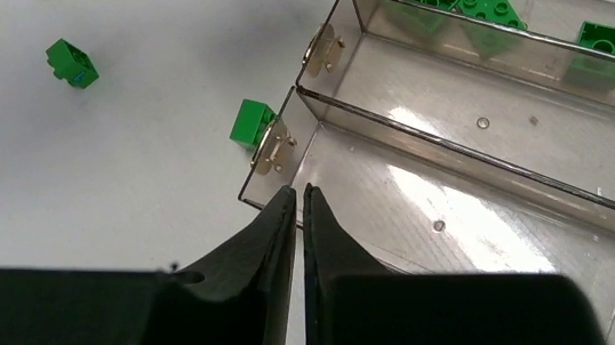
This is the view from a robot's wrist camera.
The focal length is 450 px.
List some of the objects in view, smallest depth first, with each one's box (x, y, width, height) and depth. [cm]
- green toy block: [230, 99, 47, 50], 32.2 cm
- green toy block: [46, 39, 52, 49], 38.0 cm

